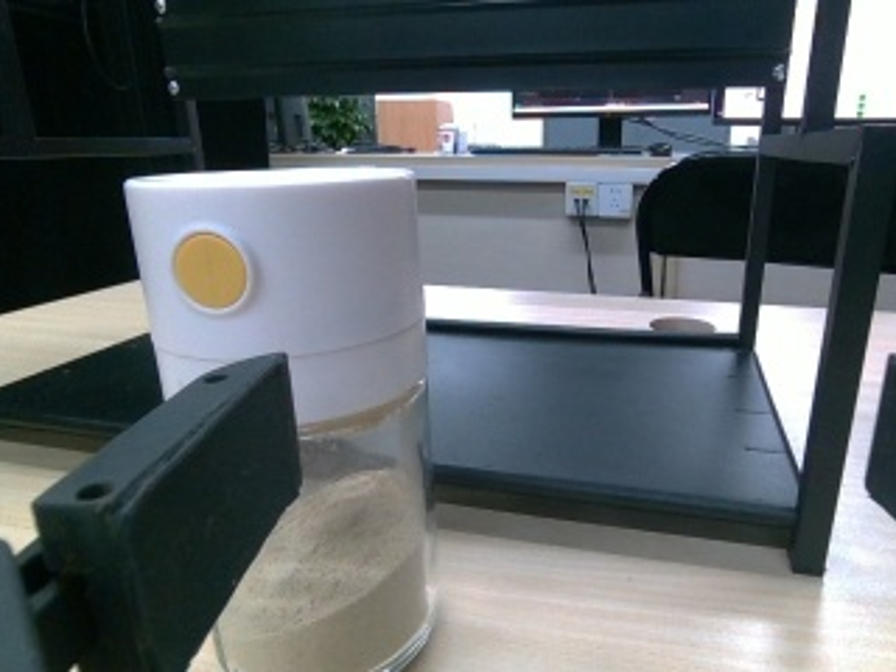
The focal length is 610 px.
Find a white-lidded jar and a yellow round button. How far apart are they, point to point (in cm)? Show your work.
White-lidded jar: at (275, 250), depth: about 12.6 cm
Yellow round button: at (205, 259), depth: about 12.5 cm
Offset across the image: about 1.4 cm
Depth offset = 12.6 - 12.5 = 0.1 cm
Straight-line distance = sqrt(offset across the image^2 + depth offset^2) = sqrt(1.4^2 + 0.1^2) = 1.4 cm
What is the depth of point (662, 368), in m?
0.399
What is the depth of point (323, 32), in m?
0.353
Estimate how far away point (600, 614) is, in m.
0.215
